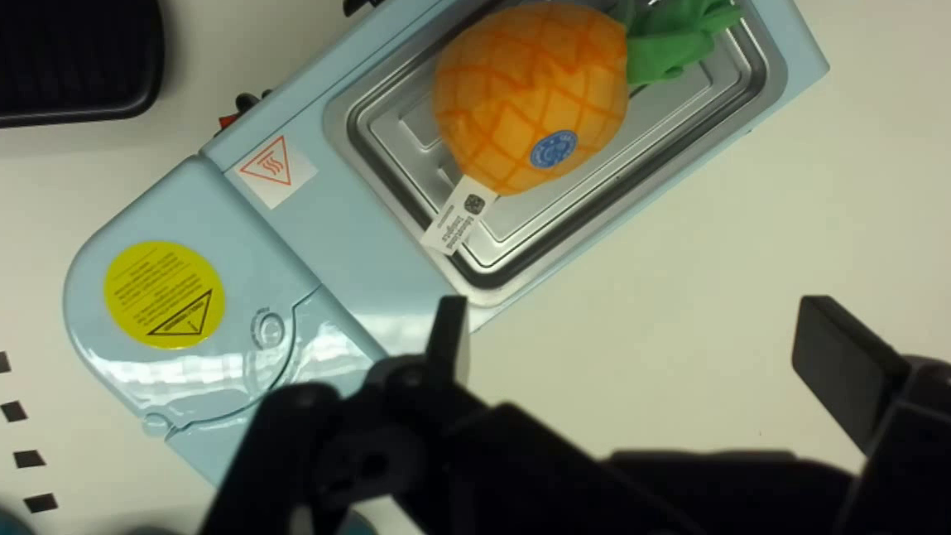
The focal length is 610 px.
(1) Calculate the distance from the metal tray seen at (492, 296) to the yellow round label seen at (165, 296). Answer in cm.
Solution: about 18.3 cm
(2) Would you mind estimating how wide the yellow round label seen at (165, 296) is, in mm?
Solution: about 64 mm
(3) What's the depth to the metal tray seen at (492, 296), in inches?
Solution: about 14.1 in
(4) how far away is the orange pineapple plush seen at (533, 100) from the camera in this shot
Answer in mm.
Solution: about 258 mm
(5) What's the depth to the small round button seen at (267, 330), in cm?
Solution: about 34.8 cm
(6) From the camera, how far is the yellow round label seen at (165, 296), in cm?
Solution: about 33.9 cm
